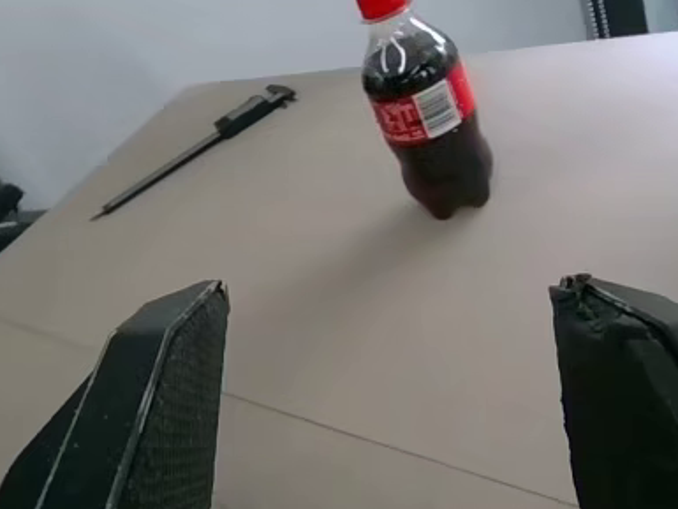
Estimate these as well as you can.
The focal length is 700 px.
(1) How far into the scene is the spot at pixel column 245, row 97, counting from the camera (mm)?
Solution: 793 mm
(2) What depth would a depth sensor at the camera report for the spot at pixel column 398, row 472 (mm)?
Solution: 331 mm
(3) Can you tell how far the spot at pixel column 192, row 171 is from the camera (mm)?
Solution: 705 mm
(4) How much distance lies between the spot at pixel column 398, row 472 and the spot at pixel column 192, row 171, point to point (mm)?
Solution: 454 mm
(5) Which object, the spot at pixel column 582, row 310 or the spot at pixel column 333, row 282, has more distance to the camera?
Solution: the spot at pixel column 333, row 282
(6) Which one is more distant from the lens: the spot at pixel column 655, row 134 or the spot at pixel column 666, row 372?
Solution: the spot at pixel column 655, row 134
